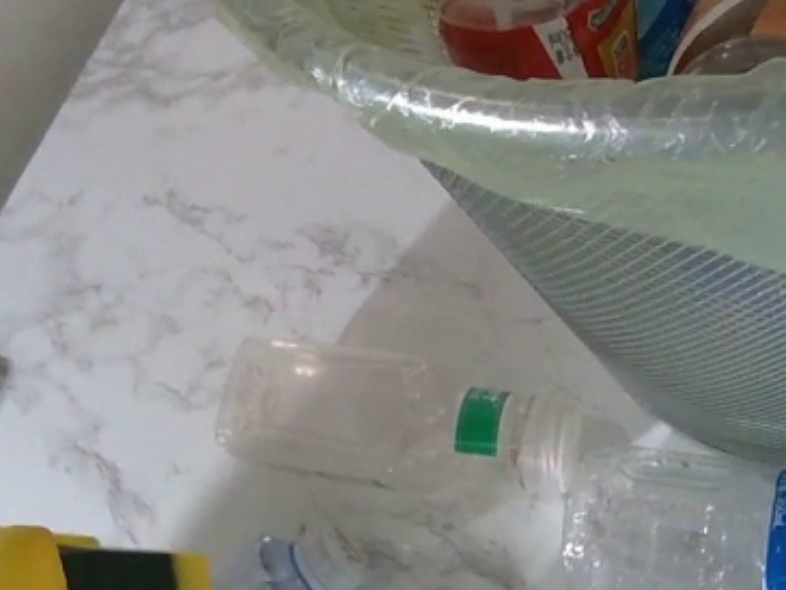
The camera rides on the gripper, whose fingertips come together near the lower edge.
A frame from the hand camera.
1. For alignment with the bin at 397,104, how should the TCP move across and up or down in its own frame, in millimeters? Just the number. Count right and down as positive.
(-7, -37)
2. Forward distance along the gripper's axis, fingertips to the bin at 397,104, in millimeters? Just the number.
60
